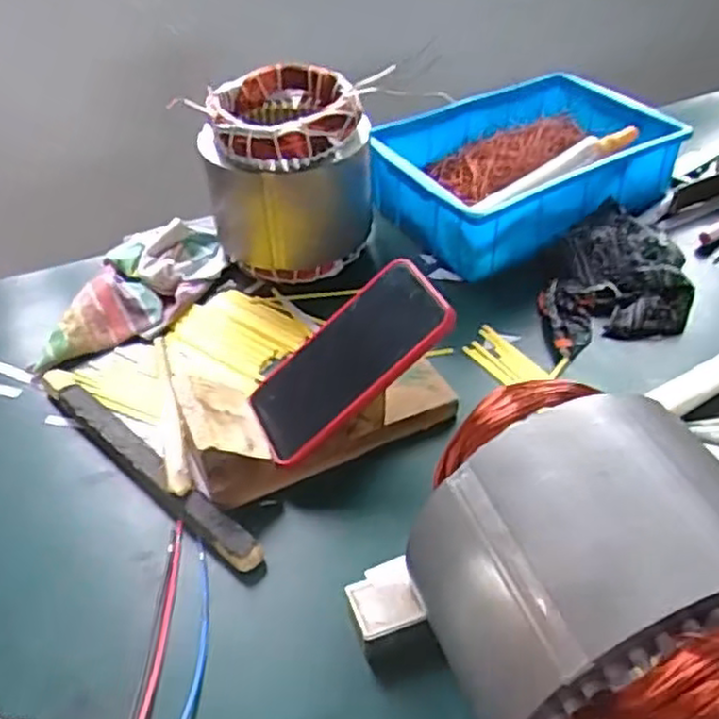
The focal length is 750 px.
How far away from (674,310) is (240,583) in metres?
0.442

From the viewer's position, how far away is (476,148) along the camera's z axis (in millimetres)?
827

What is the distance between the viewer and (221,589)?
0.505 metres

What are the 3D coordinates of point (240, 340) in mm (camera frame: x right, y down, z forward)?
(-107, -17, 673)

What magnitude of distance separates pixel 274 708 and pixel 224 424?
189mm

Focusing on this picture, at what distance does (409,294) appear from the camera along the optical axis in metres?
0.554

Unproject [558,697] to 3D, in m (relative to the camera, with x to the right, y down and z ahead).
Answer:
(0.077, 0.130, 0.290)

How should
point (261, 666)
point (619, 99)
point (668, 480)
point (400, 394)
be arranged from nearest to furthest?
point (668, 480) → point (261, 666) → point (400, 394) → point (619, 99)

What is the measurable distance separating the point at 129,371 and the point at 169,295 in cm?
9.1

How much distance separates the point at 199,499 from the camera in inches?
20.80

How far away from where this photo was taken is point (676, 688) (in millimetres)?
258

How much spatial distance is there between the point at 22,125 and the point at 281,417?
2.360 ft

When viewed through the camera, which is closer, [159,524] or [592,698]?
[592,698]

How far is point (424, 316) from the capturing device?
547 mm

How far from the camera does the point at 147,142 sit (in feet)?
3.357

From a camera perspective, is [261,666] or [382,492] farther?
[382,492]

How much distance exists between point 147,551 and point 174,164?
2.164 ft

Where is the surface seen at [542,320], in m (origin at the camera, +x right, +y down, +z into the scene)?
(0.168, -0.036, 0.694)

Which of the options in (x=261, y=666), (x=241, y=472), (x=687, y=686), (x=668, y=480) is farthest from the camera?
(x=241, y=472)

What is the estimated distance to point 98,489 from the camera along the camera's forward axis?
566mm

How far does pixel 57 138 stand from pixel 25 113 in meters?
0.050

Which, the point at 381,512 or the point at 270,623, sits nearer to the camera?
the point at 270,623

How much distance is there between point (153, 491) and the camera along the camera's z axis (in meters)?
0.545
